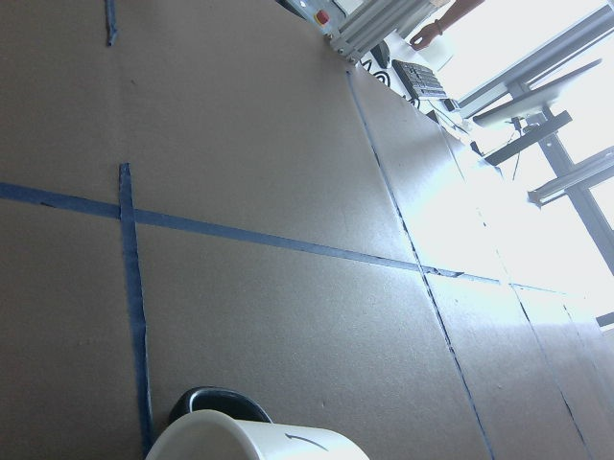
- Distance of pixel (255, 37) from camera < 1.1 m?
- Yes
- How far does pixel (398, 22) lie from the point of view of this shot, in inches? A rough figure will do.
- About 28 in.
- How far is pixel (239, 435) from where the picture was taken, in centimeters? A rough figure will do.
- Estimated at 18 cm.
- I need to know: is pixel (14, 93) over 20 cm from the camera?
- Yes
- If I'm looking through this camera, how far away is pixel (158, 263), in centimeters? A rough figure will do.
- About 28 cm from the camera.
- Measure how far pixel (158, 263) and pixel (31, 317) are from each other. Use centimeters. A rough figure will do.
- Around 8 cm.
